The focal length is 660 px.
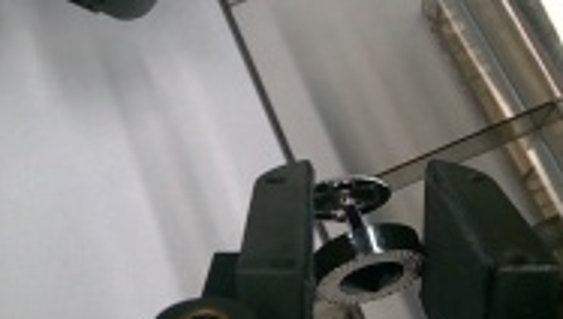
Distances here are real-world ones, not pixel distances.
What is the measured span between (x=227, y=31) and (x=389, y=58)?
0.068 meters

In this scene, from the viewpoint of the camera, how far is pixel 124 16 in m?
0.245

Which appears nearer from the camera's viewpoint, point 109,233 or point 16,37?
point 109,233

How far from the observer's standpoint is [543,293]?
7.2 cm

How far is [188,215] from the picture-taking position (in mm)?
245

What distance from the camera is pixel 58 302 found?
237 mm

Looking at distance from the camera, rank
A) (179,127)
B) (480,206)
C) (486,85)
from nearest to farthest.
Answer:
(480,206) → (486,85) → (179,127)

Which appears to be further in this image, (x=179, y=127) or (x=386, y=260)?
(x=179, y=127)

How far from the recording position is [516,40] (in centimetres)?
19.9

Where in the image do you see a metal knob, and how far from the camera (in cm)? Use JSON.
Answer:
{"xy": [359, 242], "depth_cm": 10.0}

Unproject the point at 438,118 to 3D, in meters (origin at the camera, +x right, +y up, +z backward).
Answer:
(0.061, 0.016, -0.252)

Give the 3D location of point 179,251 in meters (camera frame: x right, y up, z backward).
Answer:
(-0.037, -0.034, -0.241)

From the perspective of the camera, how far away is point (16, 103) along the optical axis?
0.267 m

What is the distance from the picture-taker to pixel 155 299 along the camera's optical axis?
235mm

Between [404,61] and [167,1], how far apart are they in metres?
0.103

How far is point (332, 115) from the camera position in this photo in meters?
0.255

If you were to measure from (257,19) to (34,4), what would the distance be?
0.095 metres

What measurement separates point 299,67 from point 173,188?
6.9 cm
